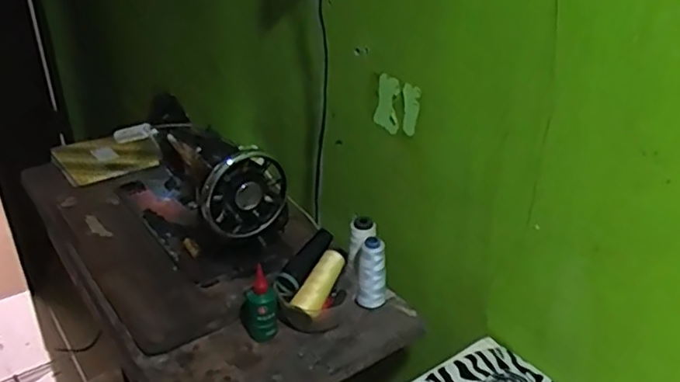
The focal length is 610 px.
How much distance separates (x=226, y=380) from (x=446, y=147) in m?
0.441

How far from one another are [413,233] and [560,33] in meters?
0.410

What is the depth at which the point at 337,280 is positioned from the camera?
3.098 ft

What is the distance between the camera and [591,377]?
75.8 cm

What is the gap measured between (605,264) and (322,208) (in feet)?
1.849

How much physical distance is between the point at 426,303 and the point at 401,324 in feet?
0.263

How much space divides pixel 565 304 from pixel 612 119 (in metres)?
0.252

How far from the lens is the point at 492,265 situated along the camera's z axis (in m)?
0.852

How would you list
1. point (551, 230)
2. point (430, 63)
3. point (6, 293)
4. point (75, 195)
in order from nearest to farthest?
point (551, 230)
point (430, 63)
point (75, 195)
point (6, 293)

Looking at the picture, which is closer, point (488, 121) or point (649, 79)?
point (649, 79)

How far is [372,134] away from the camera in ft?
3.250

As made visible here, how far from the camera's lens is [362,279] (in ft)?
3.056

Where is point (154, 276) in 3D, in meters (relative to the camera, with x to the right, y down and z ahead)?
(-0.299, 0.137, 0.991)

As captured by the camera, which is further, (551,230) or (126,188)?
(126,188)

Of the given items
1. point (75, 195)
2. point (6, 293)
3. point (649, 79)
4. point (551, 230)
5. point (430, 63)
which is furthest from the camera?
point (6, 293)

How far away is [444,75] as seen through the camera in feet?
2.710

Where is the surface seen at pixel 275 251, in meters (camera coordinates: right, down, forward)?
(-0.110, 0.104, 1.043)

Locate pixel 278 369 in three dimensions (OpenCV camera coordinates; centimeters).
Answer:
(-8.5, 24.5, 84.4)

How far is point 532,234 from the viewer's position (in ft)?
2.554

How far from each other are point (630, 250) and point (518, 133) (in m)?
0.187

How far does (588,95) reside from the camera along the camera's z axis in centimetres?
64.2

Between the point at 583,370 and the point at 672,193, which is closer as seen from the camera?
the point at 672,193

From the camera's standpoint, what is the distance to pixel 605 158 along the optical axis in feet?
2.139
